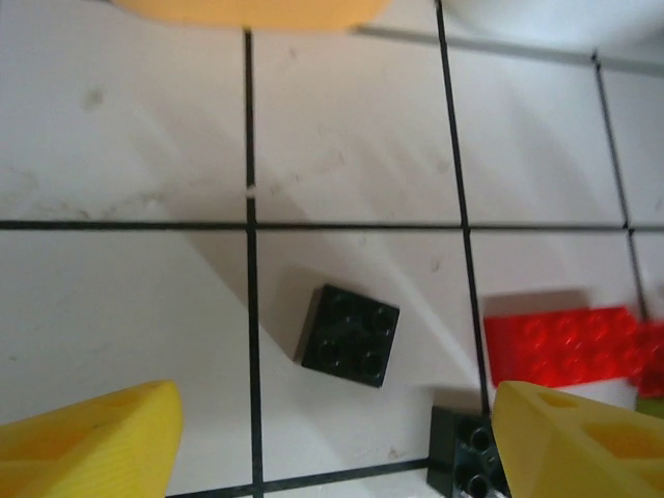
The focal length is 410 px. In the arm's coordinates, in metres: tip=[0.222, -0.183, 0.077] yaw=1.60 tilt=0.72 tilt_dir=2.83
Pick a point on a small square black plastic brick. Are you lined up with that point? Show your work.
Small square black plastic brick: at (351, 335)
Going straight down, the gripper lands at: (283, 374)
Gap right in the picture: about 0.020 m
Gap up in the picture: about 0.015 m
Picture right, in the arm's axes = (cos(yaw), sin(yaw)) = (cos(1.60), sin(1.60)) = (-0.029, 1.000)
Picture up, in the arm's axes = (-sin(yaw), cos(yaw)) = (-1.000, -0.029)
Move = gap right * picture right + gap up * picture up = 0.020 * (-0.029, 1.000) + 0.015 * (-1.000, -0.029) = (-0.016, 0.020) m
New position = tip + move = (0.222, -0.183) + (-0.016, 0.020) = (0.206, -0.163) m
Length of the move = sqrt((-0.016)^2 + 0.020^2) = 0.026 m
Lined up (within 0.02 m)? 0.026 >= 0.02, so no
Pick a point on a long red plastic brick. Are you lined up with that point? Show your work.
Long red plastic brick: at (564, 341)
Going straight down, the gripper lands at: (283, 374)
Gap right in the picture: about 0.114 m
Gap up in the picture: about 0.012 m
Picture right, in the arm's axes = (cos(yaw), sin(yaw)) = (cos(1.60), sin(1.60)) = (-0.029, 1.000)
Picture up, in the arm's axes = (-sin(yaw), cos(yaw)) = (-1.000, -0.029)
Move = gap right * picture right + gap up * picture up = 0.114 * (-0.029, 1.000) + 0.012 * (-1.000, -0.029) = (-0.015, 0.114) m
New position = tip + move = (0.222, -0.183) + (-0.015, 0.114) = (0.207, -0.069) m
Length of the move = sqrt((-0.015)^2 + 0.114^2) = 0.115 m
Lined up (within 0.02 m)? 0.115 >= 0.02, so no
